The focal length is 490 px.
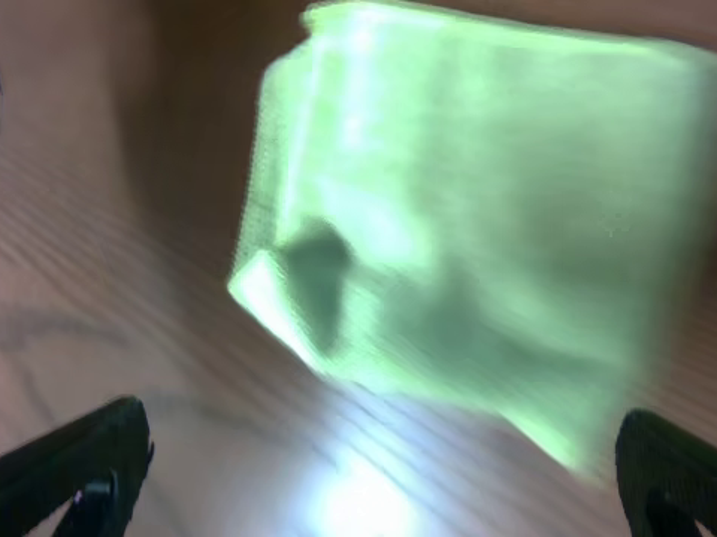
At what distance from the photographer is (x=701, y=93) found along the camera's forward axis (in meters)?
0.170

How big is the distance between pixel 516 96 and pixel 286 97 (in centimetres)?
8.9

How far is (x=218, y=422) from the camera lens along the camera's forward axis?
232 mm

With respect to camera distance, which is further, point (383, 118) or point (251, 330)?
point (251, 330)

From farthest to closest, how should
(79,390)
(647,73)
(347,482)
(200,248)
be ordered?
1. (79,390)
2. (200,248)
3. (347,482)
4. (647,73)

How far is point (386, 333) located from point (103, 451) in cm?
10.8

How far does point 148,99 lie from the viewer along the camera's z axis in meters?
0.254

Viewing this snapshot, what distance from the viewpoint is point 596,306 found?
17.3cm

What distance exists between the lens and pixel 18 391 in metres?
0.274

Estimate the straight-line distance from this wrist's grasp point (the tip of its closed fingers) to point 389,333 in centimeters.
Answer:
8.2

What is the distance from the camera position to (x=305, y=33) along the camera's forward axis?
0.740 ft

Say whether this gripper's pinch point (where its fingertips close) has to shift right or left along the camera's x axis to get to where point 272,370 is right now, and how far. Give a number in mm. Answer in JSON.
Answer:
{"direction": "left", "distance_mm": 43}

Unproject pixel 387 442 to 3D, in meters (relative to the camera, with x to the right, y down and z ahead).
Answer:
(0.013, 0.074, 0.204)

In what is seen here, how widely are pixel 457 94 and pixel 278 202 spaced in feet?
0.277

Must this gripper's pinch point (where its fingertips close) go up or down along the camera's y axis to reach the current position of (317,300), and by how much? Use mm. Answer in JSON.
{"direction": "up", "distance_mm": 22}

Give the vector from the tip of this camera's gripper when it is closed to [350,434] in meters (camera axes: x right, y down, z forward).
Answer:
(-0.007, 0.038, 0.115)

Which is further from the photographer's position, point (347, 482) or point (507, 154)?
point (347, 482)

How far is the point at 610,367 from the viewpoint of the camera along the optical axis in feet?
0.567

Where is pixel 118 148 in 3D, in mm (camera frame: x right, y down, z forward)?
(-126, -63, 259)

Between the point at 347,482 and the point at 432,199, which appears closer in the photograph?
the point at 432,199

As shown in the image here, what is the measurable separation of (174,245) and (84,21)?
0.141 metres

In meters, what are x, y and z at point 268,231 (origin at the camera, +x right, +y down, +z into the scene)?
(-0.040, -0.016, 0.219)

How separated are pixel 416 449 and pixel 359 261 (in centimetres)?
8.2

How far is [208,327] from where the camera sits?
0.774 ft

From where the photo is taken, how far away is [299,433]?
0.218m

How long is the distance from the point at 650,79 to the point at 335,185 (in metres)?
0.119

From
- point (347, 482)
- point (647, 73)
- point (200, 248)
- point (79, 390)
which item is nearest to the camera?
point (647, 73)
